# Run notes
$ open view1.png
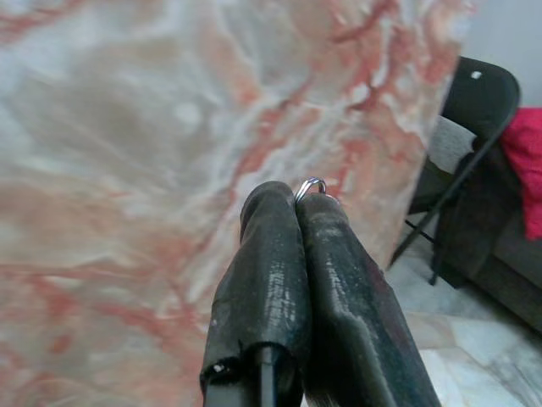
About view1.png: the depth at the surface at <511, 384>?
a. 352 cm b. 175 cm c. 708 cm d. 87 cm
d
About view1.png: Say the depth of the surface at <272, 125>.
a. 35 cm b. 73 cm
a
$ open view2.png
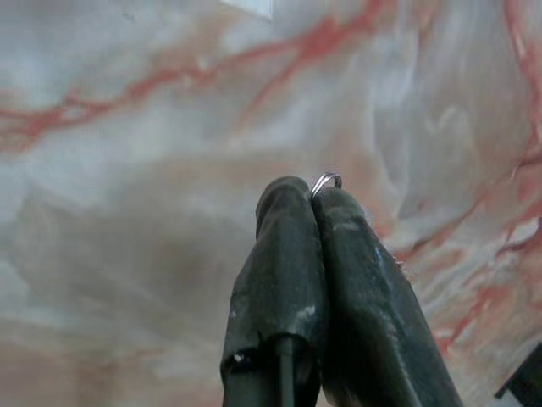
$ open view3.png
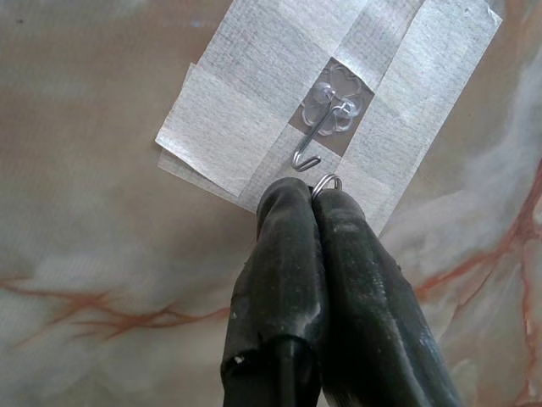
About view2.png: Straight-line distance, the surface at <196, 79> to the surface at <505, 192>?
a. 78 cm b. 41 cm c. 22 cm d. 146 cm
c
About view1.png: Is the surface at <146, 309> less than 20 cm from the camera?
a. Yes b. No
b
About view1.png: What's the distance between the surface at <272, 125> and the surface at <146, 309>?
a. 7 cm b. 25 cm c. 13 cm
b
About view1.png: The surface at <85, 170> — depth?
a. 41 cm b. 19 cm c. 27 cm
c
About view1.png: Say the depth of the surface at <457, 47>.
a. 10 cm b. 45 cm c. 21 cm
b
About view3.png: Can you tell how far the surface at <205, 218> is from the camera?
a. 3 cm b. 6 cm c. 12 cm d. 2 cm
c
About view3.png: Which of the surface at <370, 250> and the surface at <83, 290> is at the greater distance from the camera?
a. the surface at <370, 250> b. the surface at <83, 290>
b
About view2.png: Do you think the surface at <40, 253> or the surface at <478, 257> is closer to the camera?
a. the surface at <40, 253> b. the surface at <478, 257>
a
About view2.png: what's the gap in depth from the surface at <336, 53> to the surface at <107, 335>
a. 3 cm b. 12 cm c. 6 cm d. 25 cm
a
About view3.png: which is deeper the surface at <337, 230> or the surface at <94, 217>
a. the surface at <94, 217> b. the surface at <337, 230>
a
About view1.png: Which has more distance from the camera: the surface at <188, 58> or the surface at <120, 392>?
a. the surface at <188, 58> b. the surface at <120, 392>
b
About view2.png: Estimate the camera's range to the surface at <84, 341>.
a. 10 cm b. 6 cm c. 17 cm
c
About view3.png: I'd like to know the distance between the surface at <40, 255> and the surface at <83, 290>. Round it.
2 cm
